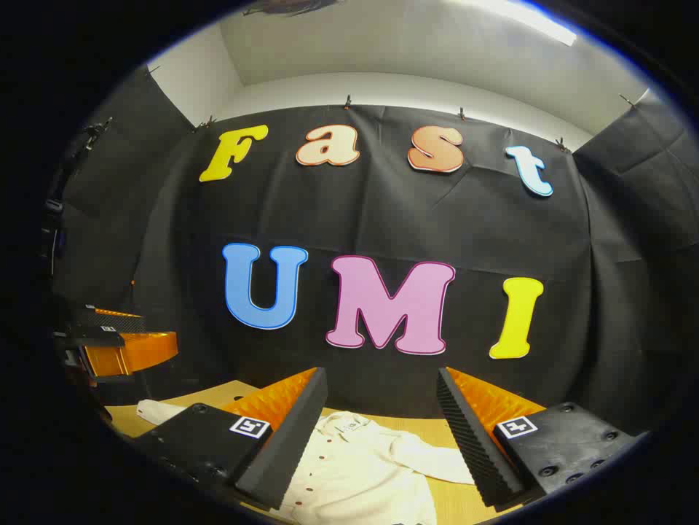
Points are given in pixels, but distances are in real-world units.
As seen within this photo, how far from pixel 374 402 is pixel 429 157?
38.25 inches

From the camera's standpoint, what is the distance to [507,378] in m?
0.539

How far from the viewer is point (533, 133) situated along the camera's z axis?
75.8 centimetres

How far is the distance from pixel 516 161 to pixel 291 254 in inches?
36.63

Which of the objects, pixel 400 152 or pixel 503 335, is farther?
pixel 400 152

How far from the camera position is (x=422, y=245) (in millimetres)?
650

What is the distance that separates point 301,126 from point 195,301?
0.851m

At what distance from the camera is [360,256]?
0.673 m

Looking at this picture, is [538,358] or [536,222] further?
[536,222]

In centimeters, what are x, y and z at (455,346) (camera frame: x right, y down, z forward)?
(30.2, 28.0, 58.9)

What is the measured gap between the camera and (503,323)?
1.872 feet

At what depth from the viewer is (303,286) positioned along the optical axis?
694mm

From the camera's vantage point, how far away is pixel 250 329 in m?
0.714

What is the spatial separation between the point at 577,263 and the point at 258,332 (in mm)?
1171

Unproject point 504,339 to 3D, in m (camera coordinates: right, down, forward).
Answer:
(0.462, 0.267, 0.560)

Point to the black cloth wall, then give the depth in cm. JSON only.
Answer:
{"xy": [379, 219], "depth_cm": 68.8}

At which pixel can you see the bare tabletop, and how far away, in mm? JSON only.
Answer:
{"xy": [433, 429], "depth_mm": 518}

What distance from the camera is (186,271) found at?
70.6 cm
